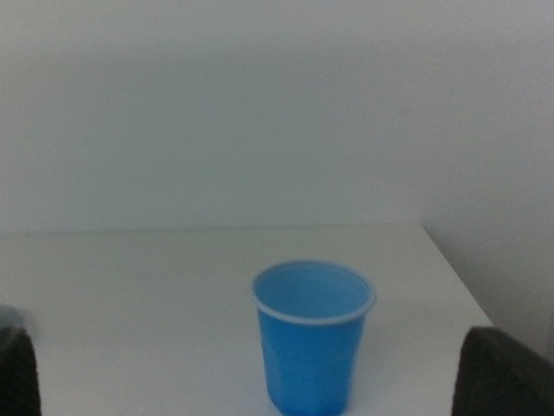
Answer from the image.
Determine whether pixel (504, 47) is located at a distance greater than 44 centimetres from the camera. yes
I'd like the distance from the camera to pixel (2, 28). No need to be exact. Don't use digits. fifty-six centimetres
For this photo, is pixel (105, 333) or pixel (266, 87) closer to the camera? pixel (105, 333)
